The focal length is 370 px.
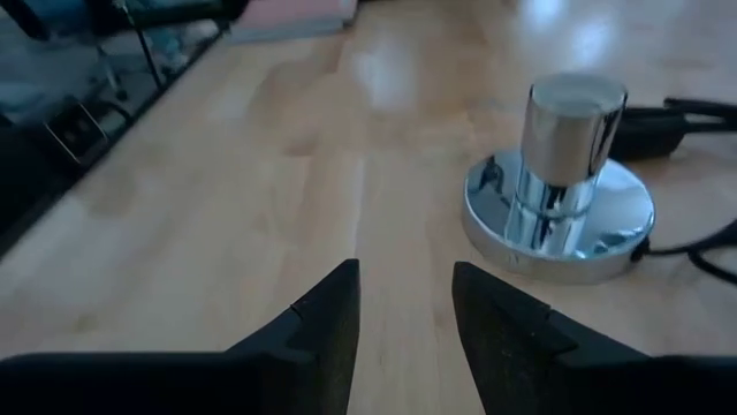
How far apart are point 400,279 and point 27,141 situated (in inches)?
12.38

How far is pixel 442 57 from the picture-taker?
402mm

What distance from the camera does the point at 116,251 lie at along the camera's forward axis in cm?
24.3

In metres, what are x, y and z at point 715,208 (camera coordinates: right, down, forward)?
(0.194, -0.001, 0.208)

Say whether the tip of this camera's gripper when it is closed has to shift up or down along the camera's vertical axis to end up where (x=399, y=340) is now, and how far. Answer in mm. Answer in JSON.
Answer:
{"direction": "down", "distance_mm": 43}

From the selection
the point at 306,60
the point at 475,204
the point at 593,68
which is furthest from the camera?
the point at 306,60

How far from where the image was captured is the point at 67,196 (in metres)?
0.30

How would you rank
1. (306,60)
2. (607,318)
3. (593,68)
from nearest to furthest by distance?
(607,318) → (593,68) → (306,60)

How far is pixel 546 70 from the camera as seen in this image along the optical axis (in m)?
0.35

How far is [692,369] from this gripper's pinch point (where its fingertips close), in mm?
77

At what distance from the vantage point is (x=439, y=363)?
16.6 centimetres

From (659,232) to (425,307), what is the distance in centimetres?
13.5

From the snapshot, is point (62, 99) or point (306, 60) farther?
point (306, 60)

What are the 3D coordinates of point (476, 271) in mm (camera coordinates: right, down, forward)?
(28, 16, 98)

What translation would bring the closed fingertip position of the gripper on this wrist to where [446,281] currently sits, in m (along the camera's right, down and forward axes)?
(0.030, 0.019, 0.087)

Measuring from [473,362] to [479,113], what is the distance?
0.26 metres

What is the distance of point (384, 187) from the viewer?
25.8cm

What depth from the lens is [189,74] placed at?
0.46m

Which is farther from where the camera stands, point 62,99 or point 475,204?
point 62,99

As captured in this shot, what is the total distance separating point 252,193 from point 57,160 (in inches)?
7.14

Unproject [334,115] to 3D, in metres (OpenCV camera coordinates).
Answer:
(-0.031, -0.084, 0.336)

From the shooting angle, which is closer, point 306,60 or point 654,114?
point 654,114

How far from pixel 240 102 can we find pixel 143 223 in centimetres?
17.1

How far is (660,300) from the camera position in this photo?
17.3cm

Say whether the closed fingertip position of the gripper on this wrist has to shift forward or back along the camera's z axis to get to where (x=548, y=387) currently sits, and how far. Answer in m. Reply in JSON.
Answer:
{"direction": "back", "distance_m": 0.051}

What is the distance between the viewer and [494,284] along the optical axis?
88 millimetres

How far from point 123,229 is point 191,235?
55 mm
